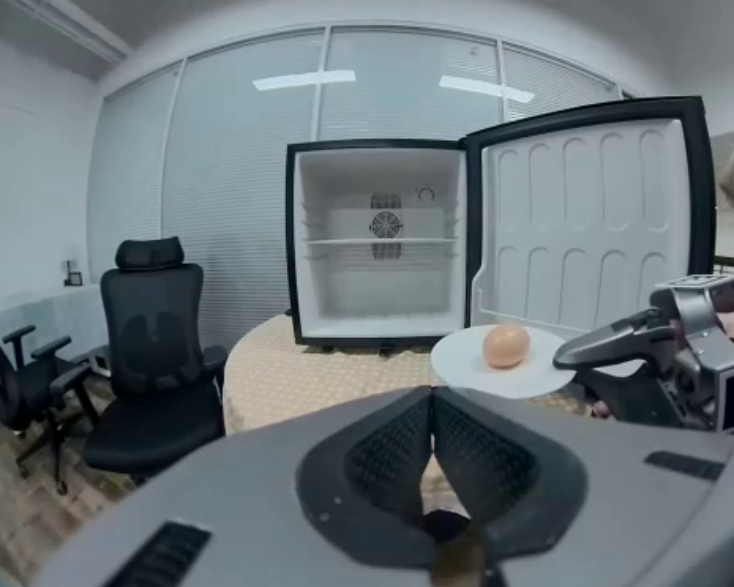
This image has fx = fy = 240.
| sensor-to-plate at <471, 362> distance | 22.3 cm. |
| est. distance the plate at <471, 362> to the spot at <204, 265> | 162.9 cm. |
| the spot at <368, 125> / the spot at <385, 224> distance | 84.5 cm. |
